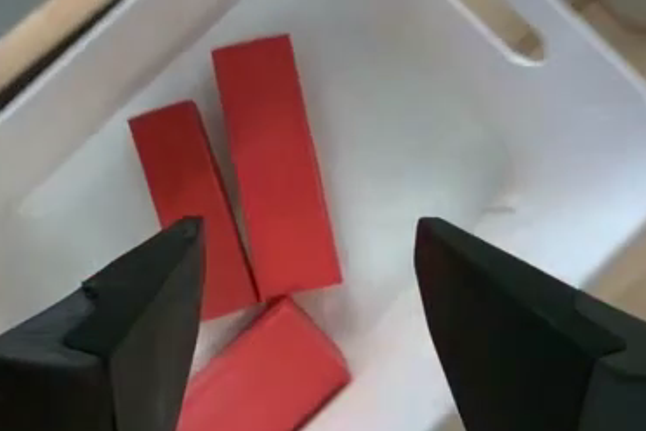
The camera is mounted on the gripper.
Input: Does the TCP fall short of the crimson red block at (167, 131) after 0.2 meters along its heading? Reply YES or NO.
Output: NO
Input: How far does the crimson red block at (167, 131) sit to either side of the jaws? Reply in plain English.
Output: Laterally, the crimson red block at (167, 131) lies away from the gripper tips by 0.047 meters left.
